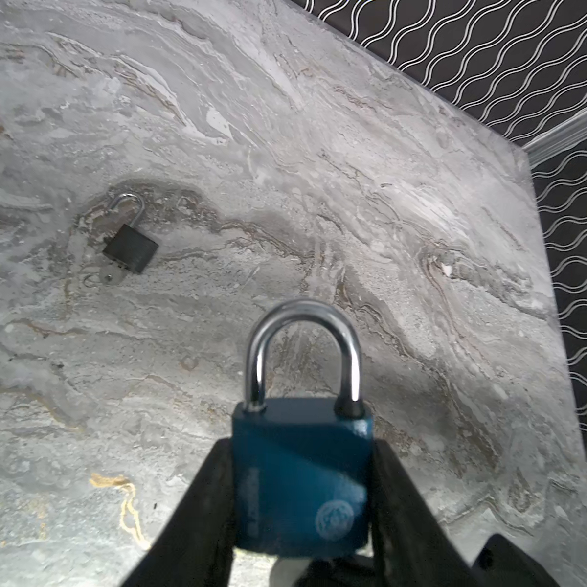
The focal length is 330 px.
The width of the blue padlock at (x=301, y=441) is 3.6 centimeters.
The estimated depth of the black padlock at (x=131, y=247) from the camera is 27.0 centimeters.
